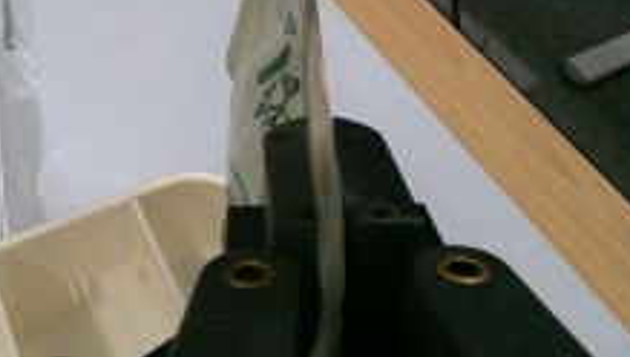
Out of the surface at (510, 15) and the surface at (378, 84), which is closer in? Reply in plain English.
The closer one is the surface at (378, 84).
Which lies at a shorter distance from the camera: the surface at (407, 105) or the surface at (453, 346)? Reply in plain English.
The surface at (453, 346), I think.
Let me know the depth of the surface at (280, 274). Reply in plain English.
Approximately 7.1 cm.
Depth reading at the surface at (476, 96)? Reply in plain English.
That's 36.9 cm.
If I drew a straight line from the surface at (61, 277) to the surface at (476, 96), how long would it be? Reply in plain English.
Just about 25.0 cm.
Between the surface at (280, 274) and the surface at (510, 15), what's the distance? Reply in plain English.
The distance is about 151.8 cm.
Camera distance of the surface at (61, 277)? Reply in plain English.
It's 22.1 cm away.
